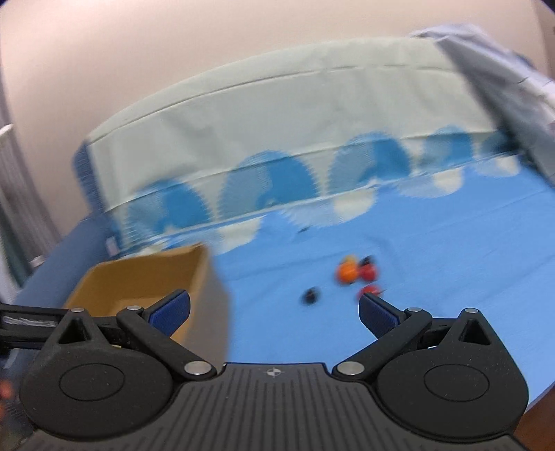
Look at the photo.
### Estimate how far from the lens the point at column 169, row 394 is. In m, please. Roughly is fine.
0.05

### At what distance from the camera does the point at column 214, row 241 appear, in m? Roughly is fine.
0.66

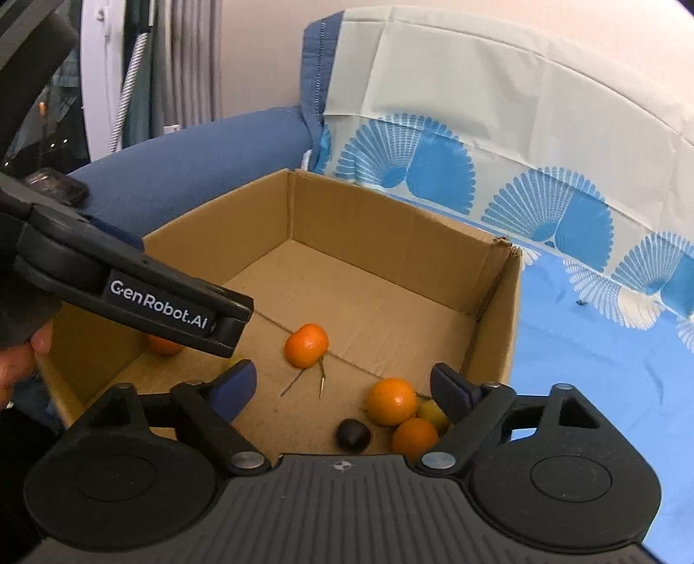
### Estimate how far from the lens the point at column 190, row 264 is. In m, please. Roughly is fine.
0.29

### At what distance from the camera does the point at column 375, row 337 appear, in m? Roughly is fine.
0.32

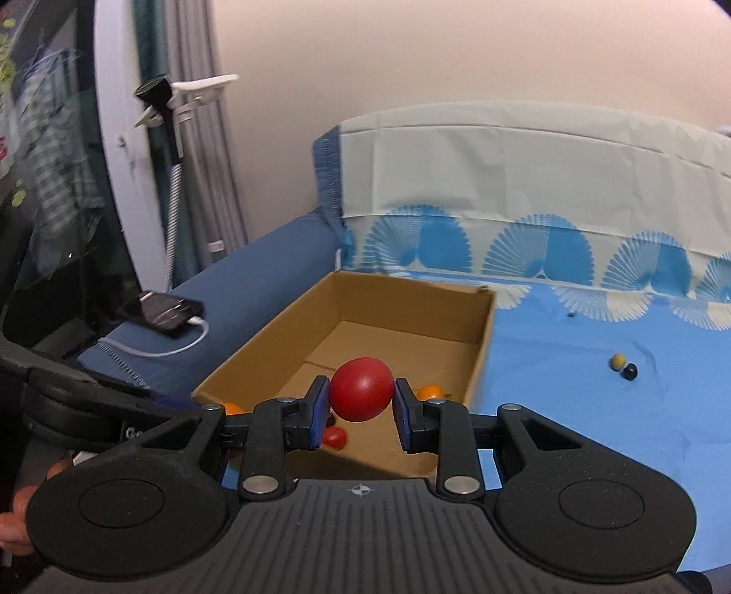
### Estimate how far from the lens the point at column 522, row 243 is. In m, please. Roughly is fine.
0.71

### At what distance from the camera does the point at column 298, row 278 appear, in m? Roughly is fine.
0.68

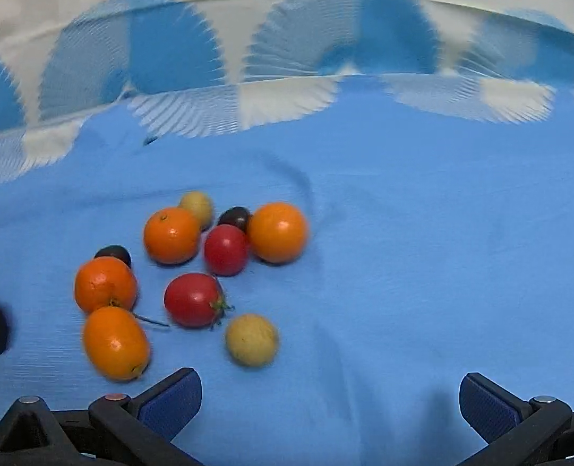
### Estimate how far from the lens the point at column 313, row 449 is. In m, please. Roughly is fine.
0.15

### At what distance from the camera does the point at column 143, row 440 appear, in m? Roughly is fine.
0.07

